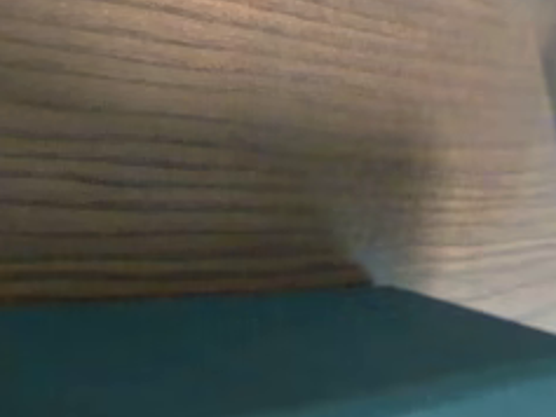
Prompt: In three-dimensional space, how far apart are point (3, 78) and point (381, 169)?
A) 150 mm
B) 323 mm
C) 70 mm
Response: A) 150 mm

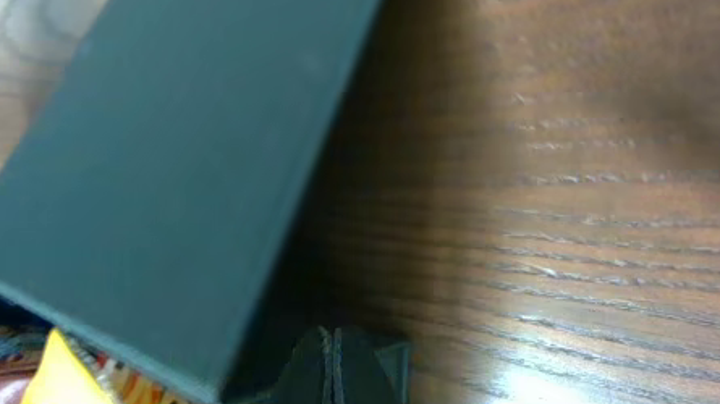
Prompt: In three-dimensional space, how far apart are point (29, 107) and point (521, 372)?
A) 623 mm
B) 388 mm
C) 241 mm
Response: B) 388 mm

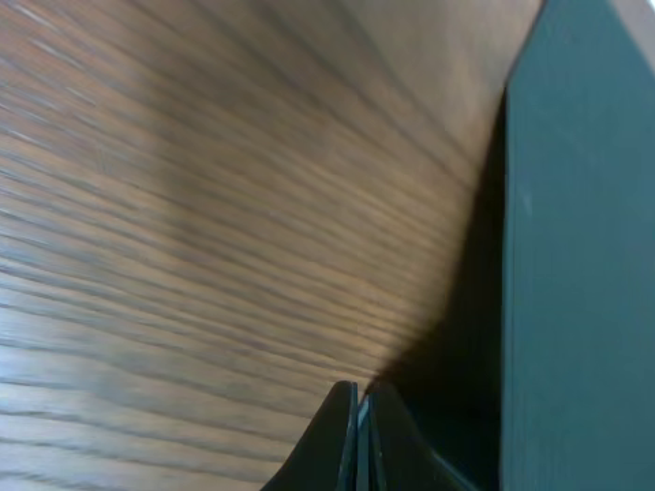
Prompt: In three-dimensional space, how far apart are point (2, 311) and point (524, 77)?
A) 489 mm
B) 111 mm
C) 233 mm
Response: C) 233 mm

